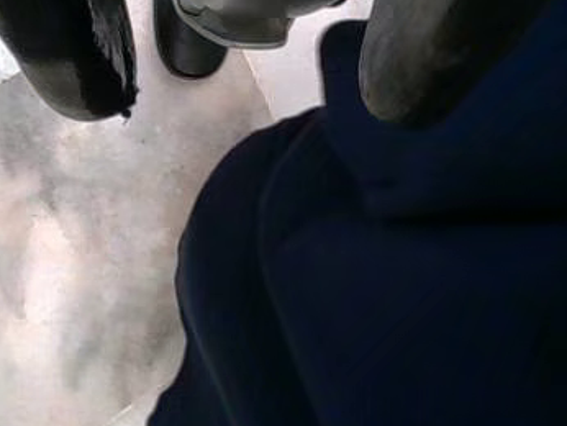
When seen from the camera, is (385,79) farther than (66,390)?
No

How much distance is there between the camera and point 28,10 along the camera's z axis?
6.2cm

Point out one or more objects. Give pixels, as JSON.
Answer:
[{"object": "navy garment", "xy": [500, 299]}]

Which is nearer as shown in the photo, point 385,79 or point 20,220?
point 385,79

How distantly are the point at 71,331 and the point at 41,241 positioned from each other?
0.090 m

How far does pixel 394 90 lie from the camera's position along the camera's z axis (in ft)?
0.314

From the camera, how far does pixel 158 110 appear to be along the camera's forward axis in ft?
1.961

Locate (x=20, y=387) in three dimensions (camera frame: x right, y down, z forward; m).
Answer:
(-0.246, 0.163, 0.603)

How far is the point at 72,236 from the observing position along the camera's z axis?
59.5 centimetres

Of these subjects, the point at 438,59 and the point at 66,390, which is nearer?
the point at 438,59

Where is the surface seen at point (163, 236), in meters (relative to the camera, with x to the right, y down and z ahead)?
(-0.114, 0.022, 0.612)

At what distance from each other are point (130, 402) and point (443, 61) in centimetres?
60.2

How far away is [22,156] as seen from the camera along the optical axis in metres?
0.576

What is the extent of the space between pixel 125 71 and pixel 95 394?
1.914 feet

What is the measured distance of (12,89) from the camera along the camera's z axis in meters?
0.568

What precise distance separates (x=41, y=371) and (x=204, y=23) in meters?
0.437

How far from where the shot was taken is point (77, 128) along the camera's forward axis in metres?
0.585

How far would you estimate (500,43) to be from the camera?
2.97 inches
